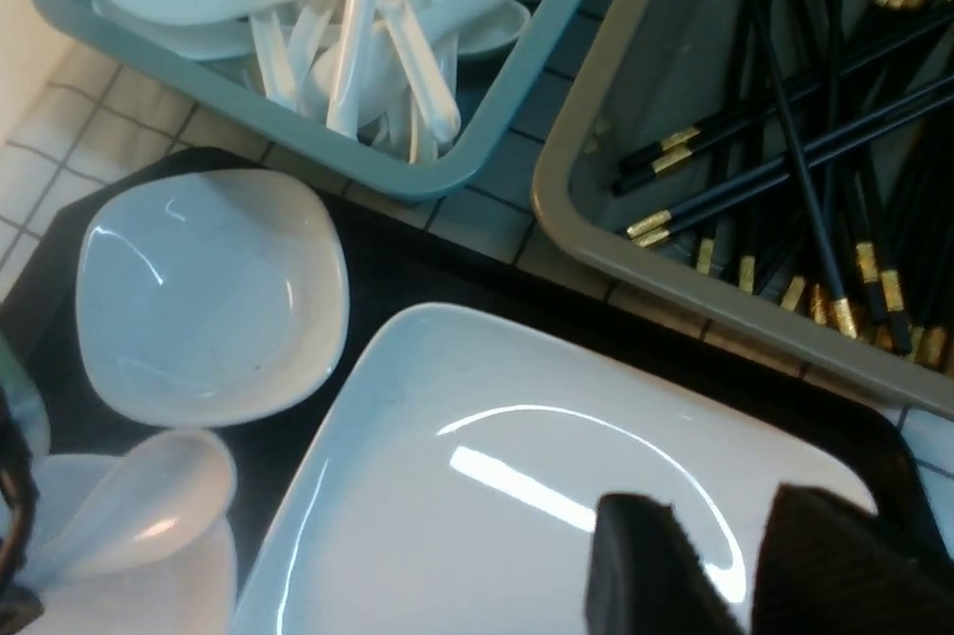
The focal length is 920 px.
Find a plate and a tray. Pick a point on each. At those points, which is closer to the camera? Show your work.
Plate: at (519, 505), depth ≈ 40.9 cm
Tray: at (397, 254), depth ≈ 45.1 cm
Comparison: 40.9 < 45.1
Closer to the camera: plate
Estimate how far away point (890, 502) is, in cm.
39.1
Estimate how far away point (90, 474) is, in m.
0.418
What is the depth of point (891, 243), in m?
0.432
